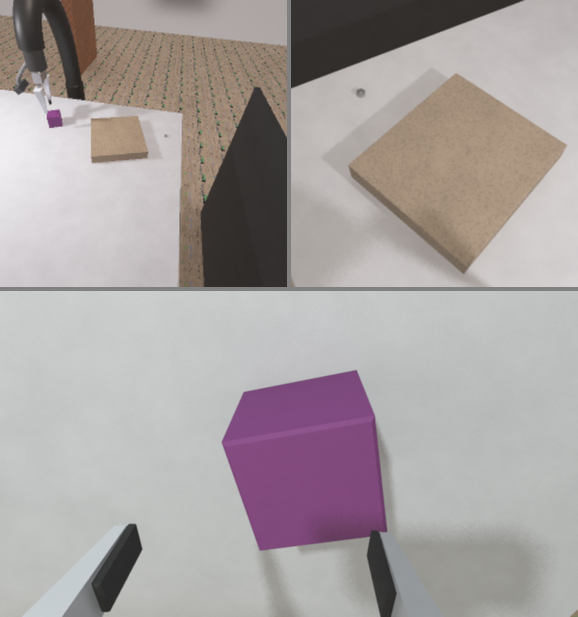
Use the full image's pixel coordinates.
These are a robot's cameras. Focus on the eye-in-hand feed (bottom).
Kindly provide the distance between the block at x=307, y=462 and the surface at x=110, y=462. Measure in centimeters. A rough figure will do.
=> It comes to 12 cm.
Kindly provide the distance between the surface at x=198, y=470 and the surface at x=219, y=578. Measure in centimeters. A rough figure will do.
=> It comes to 8 cm.
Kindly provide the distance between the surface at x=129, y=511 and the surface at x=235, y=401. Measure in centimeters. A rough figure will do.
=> It comes to 9 cm.
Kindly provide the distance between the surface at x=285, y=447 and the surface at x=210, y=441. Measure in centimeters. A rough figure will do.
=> It comes to 7 cm.
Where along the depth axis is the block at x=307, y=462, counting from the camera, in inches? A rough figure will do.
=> Roughly 5 in.
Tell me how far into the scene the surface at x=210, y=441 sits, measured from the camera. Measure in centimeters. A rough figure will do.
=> 18 cm or so.
